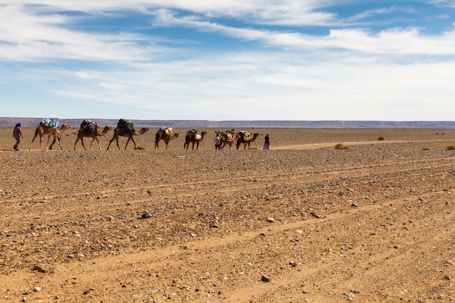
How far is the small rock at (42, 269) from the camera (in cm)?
750.4
